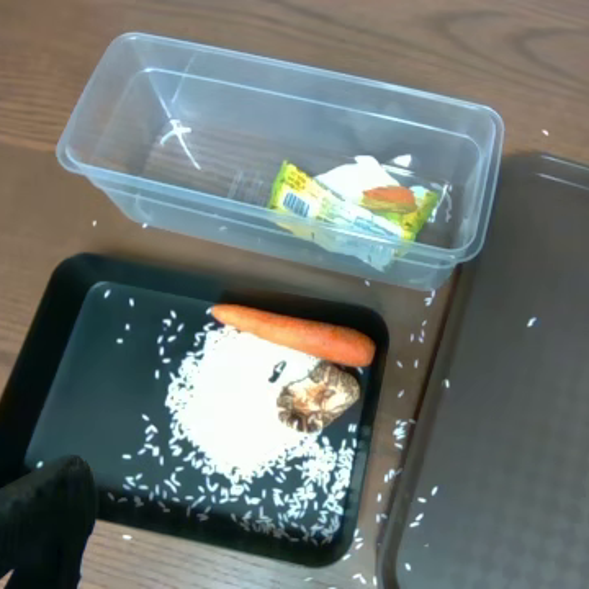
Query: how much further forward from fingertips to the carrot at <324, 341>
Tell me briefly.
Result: The carrot at <324, 341>: 28.4 cm.
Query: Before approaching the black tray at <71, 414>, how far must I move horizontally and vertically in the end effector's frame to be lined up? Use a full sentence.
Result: It's 21.8 cm to the left and 19.5 cm down in the gripper's frame.
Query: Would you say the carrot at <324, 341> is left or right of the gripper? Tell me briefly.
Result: Left.
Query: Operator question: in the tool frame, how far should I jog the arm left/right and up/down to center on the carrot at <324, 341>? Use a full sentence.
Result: It's 1.9 cm to the left and 14.2 cm down in the gripper's frame.
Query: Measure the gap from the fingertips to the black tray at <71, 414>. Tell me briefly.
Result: Around 39.1 cm, I'd say.
